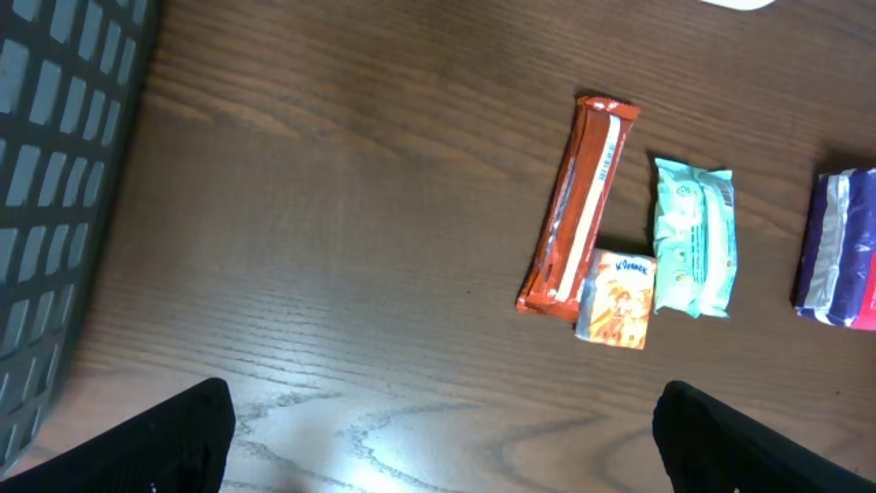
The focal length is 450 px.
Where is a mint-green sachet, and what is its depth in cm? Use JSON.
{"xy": [694, 223], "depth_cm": 34.3}
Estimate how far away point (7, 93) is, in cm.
17.6
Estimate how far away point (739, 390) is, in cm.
40.6
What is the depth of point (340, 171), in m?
0.328
